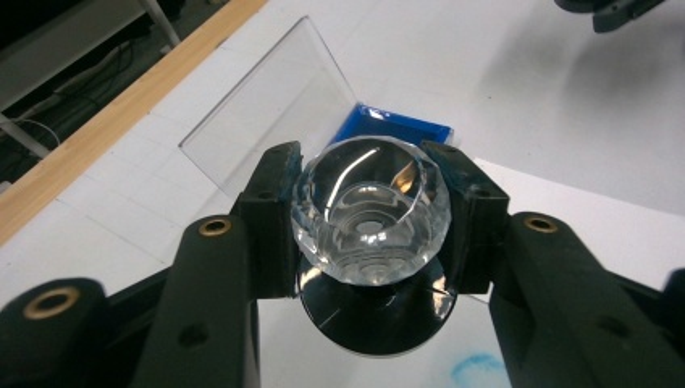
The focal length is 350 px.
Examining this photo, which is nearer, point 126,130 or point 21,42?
point 126,130

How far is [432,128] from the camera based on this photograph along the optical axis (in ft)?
0.902

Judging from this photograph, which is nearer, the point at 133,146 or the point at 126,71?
the point at 133,146

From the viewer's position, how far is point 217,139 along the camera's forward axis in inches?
8.63

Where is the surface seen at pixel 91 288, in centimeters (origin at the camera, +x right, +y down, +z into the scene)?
(-4.4, 1.7, 6.1)

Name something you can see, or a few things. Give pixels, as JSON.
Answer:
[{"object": "clear faceted glass knob", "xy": [370, 212]}]

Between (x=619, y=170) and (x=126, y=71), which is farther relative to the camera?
(x=126, y=71)

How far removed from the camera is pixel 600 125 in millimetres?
269

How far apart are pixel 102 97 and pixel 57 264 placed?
1.626m

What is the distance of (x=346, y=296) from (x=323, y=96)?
0.226 meters

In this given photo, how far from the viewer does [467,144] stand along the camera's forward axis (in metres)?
0.279

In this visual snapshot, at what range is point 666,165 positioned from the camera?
0.241m

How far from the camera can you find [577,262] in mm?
66

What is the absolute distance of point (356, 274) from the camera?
0.278ft

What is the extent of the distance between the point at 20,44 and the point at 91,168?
1387mm

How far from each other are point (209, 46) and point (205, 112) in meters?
0.154

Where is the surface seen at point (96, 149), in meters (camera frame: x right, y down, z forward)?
(-0.270, -0.049, 0.382)

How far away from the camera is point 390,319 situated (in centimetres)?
9.5
